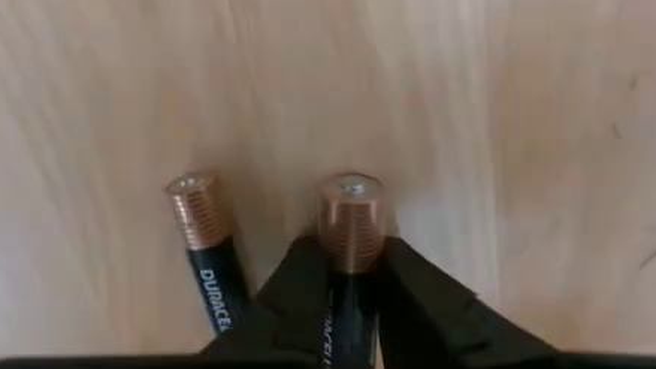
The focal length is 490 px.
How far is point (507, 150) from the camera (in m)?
0.09
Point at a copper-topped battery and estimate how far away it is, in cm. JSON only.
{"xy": [353, 191], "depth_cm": 9.2}
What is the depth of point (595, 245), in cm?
10.3
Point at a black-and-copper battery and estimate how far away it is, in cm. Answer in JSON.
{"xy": [193, 188], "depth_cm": 8.9}
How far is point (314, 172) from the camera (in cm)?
9.3
